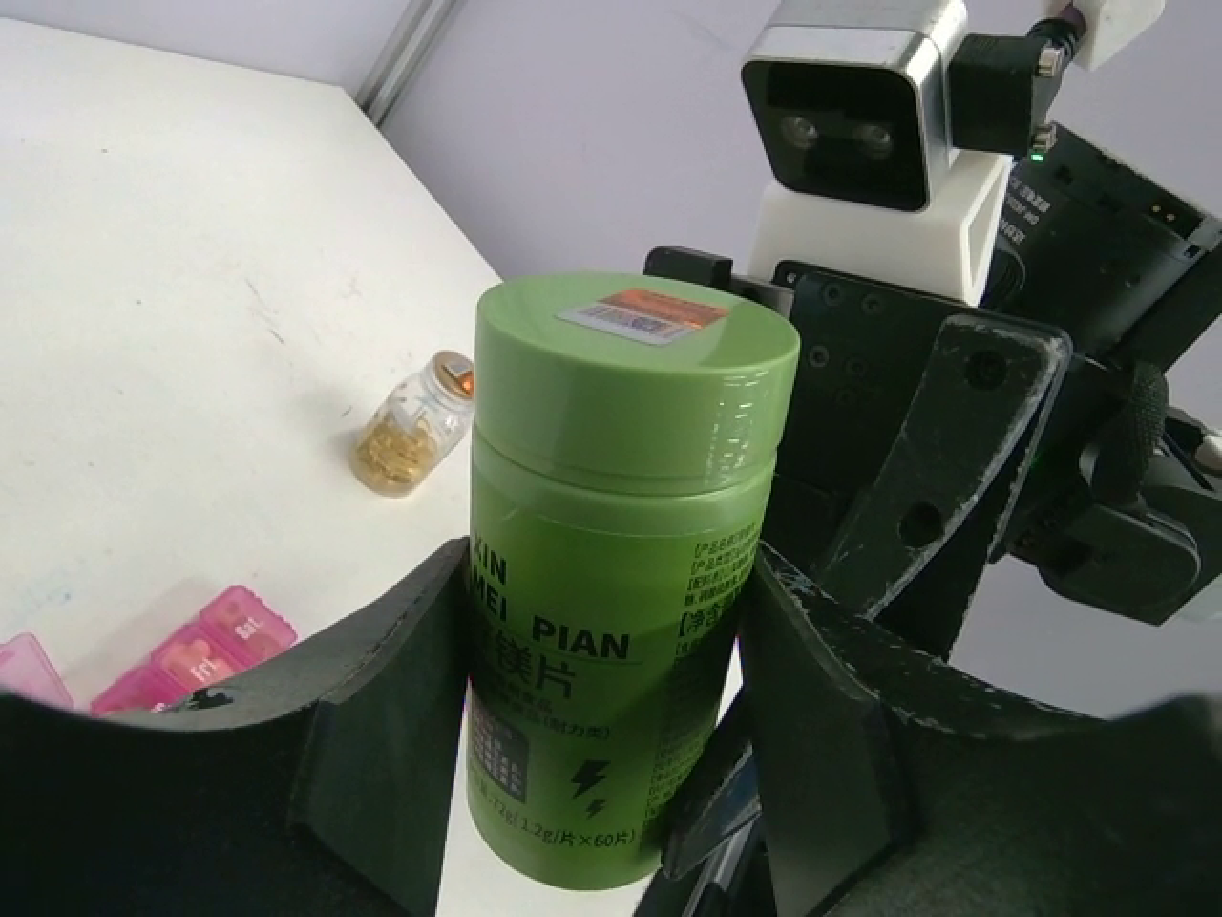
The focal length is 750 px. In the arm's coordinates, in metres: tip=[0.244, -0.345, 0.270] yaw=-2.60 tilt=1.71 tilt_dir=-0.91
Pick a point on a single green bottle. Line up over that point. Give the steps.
Single green bottle: pixel (621, 574)
Going straight down, the gripper lands: below the image
Offset right in the image ≈ -0.017 m
Offset up in the image ≈ -0.032 m (as if seen from straight overhead; perspective puts the point's pixel above the landing spot)
Image right, in the arm's axes = (cos(yaw), sin(yaw)) = (cos(-2.60), sin(-2.60)) = (-0.857, -0.516)
Image up, in the arm's axes = (-sin(yaw), cos(yaw)) = (0.516, -0.857)
Move = offset right × image right + offset up × image up = -0.017 × (-0.857, -0.516) + (-0.032) × (0.516, -0.857) = (-0.002, 0.036) m
Target = tip + move = (0.244, -0.345) + (-0.002, 0.036) = (0.242, -0.309) m
Distance to move = √((-0.002)² + 0.036²) = 0.036 m
Lined up before the move (within 0.02 m)? 0.036 ≥ 0.02, so no
